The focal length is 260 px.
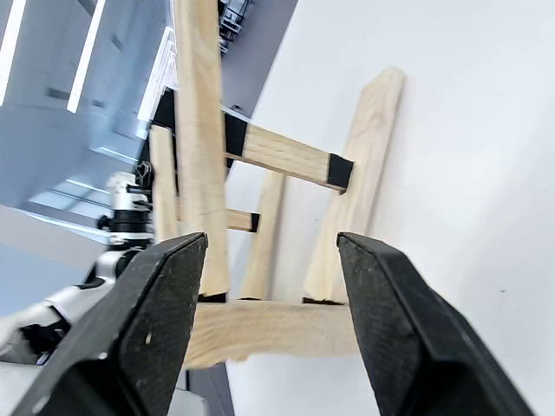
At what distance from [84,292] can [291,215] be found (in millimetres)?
321

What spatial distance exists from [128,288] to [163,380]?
0.026m

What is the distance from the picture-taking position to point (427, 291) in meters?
0.061

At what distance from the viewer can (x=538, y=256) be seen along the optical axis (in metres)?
0.129

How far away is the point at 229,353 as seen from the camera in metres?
0.152

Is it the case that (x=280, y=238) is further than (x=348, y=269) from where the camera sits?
Yes

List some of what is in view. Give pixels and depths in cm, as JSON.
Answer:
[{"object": "crossbar", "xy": [286, 156], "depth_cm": 20.4}]

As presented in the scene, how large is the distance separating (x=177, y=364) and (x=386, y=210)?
0.639 ft

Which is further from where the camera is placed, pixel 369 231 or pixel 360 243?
pixel 369 231

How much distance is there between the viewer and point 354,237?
0.093 metres

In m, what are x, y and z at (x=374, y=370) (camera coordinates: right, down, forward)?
(0.027, 0.040, 0.072)

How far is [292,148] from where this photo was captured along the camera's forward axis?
207mm

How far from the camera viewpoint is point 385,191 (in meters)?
0.226

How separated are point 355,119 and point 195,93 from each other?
0.533 feet

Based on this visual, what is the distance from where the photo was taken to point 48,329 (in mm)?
344

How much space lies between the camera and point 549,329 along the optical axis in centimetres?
11.8

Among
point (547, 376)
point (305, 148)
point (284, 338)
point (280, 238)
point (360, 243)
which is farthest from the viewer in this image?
point (280, 238)

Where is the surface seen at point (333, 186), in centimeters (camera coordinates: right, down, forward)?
(5.0, -3.2, 22.2)
